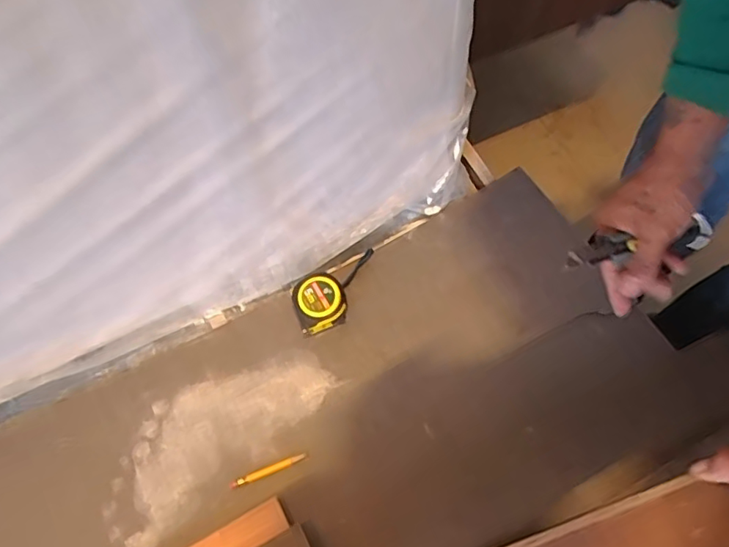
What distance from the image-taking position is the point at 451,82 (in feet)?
2.046

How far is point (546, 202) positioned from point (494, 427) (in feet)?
0.974

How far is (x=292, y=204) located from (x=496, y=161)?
0.603 m

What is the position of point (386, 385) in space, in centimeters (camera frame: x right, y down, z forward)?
(2.5, 12.8, 63.1)

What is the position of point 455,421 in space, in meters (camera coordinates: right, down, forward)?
(0.101, 0.164, 0.606)

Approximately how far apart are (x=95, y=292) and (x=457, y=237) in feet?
1.403

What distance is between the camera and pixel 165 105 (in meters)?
0.474

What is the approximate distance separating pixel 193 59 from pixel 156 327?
0.330m

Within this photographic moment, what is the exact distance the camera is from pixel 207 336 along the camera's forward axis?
661mm

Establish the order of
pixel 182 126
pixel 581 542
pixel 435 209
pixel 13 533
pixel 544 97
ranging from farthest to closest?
pixel 544 97 > pixel 435 209 > pixel 13 533 > pixel 182 126 > pixel 581 542

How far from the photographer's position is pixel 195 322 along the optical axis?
67.1cm

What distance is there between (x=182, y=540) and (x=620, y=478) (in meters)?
0.456

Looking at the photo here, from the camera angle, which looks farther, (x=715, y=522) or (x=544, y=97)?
(x=544, y=97)

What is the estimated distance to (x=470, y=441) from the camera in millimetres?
595

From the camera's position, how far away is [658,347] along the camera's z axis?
2.071 ft

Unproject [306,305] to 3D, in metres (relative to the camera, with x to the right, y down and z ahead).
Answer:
(-0.067, 0.037, 0.642)

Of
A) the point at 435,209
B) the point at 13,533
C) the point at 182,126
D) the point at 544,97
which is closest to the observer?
the point at 182,126

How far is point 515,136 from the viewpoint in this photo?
3.657ft

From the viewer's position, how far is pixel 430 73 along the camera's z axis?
0.595m

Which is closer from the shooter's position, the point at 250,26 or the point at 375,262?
the point at 250,26

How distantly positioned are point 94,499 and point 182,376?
15.2 centimetres

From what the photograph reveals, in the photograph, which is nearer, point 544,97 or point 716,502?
point 716,502

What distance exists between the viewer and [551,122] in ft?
3.694
